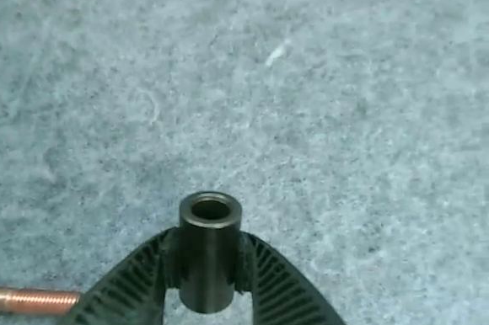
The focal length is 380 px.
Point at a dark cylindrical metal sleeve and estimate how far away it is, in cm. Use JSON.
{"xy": [211, 215], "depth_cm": 12.0}
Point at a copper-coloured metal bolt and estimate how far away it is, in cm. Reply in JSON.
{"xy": [30, 301], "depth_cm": 15.5}
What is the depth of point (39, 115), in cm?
16.4
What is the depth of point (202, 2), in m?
0.159
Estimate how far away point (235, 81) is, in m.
0.156
